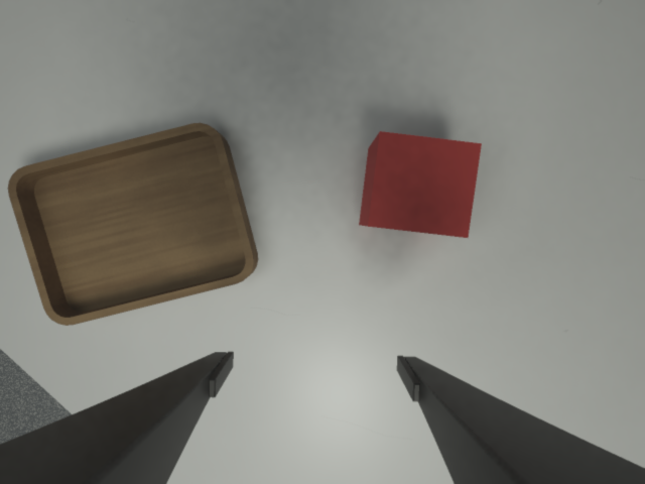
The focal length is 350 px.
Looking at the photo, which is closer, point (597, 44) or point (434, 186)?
point (434, 186)

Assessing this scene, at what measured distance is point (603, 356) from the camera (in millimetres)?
201

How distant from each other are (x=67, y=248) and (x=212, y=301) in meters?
0.083

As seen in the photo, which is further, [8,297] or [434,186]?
[8,297]

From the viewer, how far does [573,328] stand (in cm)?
20.0

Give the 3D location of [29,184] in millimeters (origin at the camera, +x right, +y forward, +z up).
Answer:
(-154, 186, 30)

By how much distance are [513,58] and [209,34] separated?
0.537ft

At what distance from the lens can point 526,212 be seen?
0.641 ft

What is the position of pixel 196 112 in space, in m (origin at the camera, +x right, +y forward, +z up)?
(-0.068, 0.190, 0.070)

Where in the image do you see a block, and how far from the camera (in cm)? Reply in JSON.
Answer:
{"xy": [419, 185], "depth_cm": 15.7}

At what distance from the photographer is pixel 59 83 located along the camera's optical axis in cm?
18.9

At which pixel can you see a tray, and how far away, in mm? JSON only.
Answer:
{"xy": [133, 223], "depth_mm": 191}

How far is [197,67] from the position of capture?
0.189m

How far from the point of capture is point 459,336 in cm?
20.0

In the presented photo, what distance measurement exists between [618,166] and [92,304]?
29.9cm

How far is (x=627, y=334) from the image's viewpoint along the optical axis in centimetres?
20.0

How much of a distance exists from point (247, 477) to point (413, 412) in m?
0.103

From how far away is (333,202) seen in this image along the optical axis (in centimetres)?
19.4
